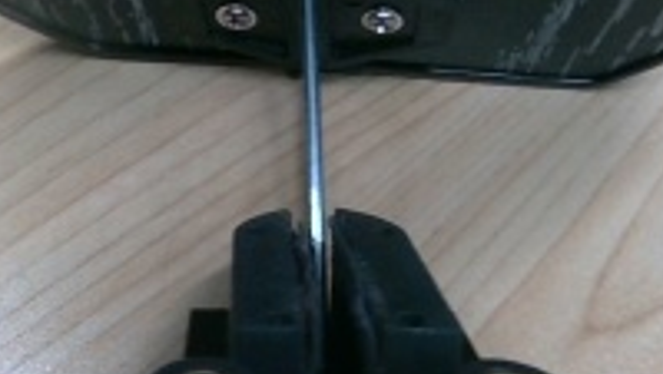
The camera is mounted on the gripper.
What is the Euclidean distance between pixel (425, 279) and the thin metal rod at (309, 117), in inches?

about 1.2 inches

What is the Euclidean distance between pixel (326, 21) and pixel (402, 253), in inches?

about 1.4 inches

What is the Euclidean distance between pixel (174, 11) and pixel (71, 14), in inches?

about 0.8 inches

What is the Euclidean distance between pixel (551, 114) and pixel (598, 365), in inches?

about 1.9 inches

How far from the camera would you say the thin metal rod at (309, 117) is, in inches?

about 4.1 inches

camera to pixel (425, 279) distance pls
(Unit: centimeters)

about 8.4 centimeters

